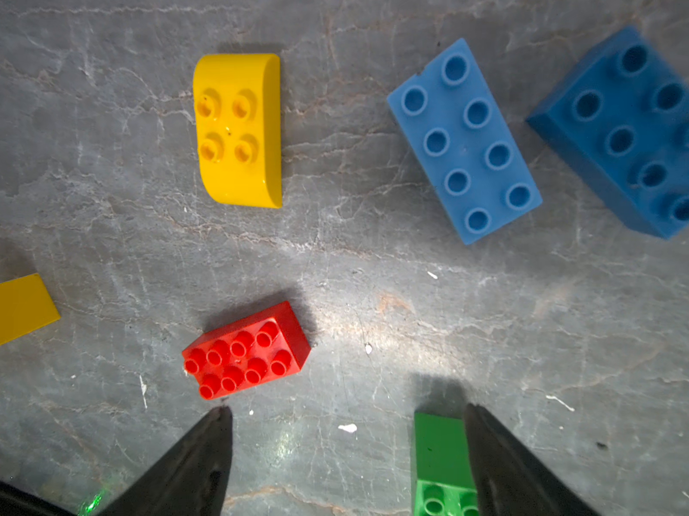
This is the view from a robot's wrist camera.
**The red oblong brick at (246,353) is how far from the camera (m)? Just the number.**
0.149

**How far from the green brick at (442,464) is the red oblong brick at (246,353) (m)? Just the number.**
0.108

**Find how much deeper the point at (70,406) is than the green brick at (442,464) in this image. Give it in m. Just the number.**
0.088

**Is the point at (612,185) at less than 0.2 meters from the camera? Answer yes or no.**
yes

